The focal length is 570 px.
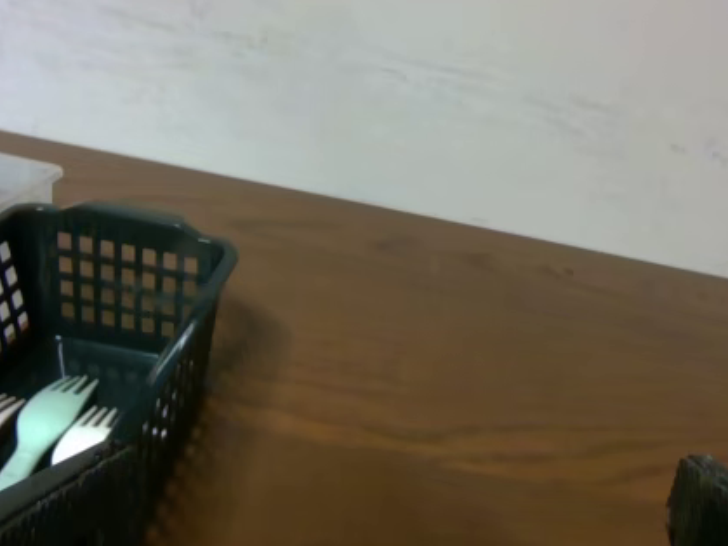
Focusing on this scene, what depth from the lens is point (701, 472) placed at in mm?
83

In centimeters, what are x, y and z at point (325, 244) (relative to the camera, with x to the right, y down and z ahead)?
(-3.4, -2.6, 52.8)

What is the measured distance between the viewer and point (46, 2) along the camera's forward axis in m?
0.556

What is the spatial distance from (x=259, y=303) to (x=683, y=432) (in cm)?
32.0

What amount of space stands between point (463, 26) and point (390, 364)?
12.98 inches

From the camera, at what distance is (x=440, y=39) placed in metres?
0.532

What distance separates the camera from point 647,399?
0.404 metres

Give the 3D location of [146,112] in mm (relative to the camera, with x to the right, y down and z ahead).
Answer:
(-222, -165, 598)

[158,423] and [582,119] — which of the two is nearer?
[158,423]

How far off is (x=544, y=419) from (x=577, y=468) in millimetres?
41

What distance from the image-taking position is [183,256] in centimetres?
32.5

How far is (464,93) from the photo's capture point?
1.820 feet

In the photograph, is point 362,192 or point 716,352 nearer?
point 716,352

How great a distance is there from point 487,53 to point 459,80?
1.42 inches

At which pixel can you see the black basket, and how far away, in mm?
(112,306), 345 mm

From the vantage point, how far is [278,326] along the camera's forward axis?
41.1cm

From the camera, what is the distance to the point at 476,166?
590 mm

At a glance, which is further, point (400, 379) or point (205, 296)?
point (400, 379)
